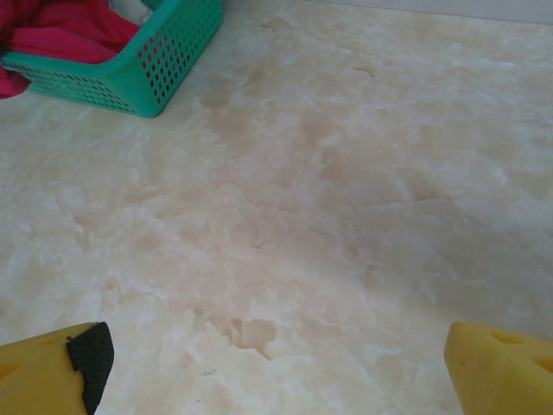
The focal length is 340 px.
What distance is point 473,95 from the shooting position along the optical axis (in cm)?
34.7

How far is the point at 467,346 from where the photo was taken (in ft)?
0.275

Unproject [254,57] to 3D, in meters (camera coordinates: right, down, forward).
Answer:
(-0.028, -0.197, 0.434)

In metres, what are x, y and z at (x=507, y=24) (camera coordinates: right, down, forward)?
(0.262, -0.212, 0.382)

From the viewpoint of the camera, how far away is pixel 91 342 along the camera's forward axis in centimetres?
8.5

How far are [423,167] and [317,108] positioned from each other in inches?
5.14

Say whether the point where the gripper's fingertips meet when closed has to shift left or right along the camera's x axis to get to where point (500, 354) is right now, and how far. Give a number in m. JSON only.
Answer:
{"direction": "right", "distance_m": 0.047}

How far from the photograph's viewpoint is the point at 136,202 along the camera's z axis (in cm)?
36.0

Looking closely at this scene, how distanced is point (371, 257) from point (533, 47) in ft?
0.982

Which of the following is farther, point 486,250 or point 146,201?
point 146,201

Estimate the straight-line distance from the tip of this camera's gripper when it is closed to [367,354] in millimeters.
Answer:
190

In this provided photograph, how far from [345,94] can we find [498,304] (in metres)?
0.253

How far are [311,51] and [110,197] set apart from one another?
11.59 inches

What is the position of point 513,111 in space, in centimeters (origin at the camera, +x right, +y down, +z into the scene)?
(23.2, -9.8, 33.0)

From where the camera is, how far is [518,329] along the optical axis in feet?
0.802

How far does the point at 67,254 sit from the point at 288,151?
250mm

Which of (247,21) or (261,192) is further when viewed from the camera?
(247,21)

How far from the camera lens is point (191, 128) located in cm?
39.6

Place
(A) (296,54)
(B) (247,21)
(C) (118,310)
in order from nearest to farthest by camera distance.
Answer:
(C) (118,310)
(A) (296,54)
(B) (247,21)

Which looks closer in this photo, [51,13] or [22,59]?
[22,59]

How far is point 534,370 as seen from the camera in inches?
2.54

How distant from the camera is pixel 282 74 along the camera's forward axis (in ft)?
1.347

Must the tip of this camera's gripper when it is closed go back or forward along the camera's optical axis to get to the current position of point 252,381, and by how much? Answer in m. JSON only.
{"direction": "forward", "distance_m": 0.167}

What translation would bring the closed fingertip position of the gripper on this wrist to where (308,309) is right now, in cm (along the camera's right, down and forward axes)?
(2.6, 4.5, 18.4)

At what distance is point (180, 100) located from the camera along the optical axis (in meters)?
0.421

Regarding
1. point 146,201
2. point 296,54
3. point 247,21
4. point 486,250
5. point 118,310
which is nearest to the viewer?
point 486,250

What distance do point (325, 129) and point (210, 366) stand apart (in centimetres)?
25.2
